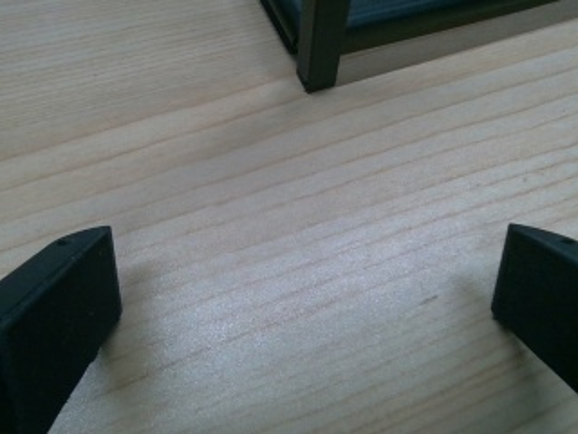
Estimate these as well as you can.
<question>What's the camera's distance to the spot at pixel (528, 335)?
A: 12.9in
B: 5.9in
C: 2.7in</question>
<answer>C</answer>
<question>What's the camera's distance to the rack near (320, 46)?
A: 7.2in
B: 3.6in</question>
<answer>B</answer>
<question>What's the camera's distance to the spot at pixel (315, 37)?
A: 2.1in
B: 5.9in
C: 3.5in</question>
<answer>C</answer>
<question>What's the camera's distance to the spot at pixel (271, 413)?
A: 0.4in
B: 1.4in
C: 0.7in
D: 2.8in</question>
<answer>D</answer>
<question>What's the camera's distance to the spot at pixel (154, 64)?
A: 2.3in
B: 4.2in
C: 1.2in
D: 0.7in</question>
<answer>B</answer>
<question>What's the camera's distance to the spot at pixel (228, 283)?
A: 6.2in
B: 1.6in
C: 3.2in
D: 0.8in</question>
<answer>C</answer>
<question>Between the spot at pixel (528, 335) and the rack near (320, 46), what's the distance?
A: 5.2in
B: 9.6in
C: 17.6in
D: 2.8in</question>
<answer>D</answer>
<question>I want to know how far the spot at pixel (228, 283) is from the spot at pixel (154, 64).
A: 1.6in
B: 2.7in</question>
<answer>B</answer>
